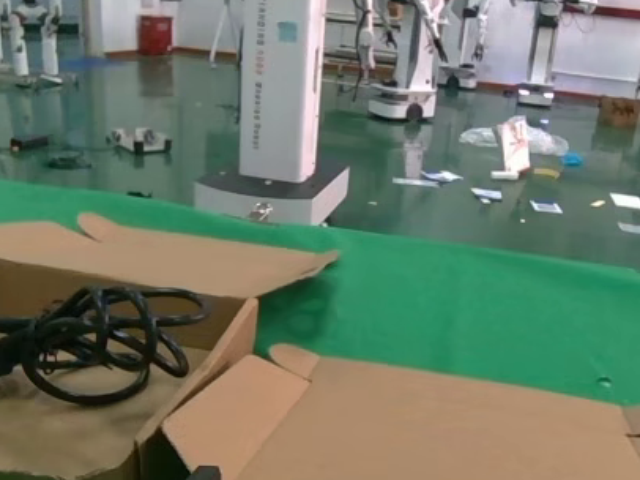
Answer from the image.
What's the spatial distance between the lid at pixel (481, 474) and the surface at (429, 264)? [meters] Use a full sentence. The 3D distance between the lid at pixel (481, 474) and the surface at (429, 264) comes to 0.38 metres.
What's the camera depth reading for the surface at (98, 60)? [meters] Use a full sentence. The camera sees the surface at (98, 60) at a depth of 7.22 metres.
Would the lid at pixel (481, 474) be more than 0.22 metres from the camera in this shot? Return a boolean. True
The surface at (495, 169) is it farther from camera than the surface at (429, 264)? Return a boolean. True
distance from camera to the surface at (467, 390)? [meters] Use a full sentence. In camera coordinates, the surface at (467, 390) has a depth of 0.46 metres.
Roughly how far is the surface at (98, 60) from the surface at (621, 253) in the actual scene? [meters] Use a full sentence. The surface at (621, 253) lies at a distance from the surface at (98, 60) of about 6.21 metres.
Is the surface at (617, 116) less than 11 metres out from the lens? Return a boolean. True
